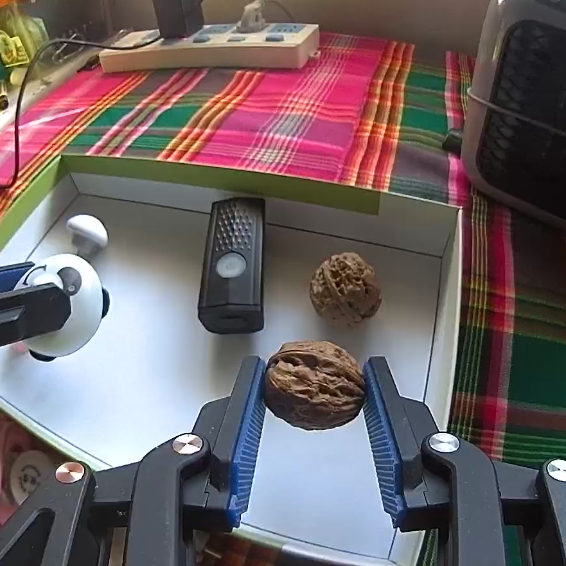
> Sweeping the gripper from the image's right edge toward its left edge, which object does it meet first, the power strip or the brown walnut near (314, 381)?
The brown walnut.
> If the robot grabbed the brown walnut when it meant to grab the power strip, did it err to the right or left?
Right.
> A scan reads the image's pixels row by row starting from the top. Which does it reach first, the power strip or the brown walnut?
The power strip.
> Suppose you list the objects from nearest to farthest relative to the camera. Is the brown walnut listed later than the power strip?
No.
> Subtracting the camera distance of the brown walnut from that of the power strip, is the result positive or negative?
Positive.
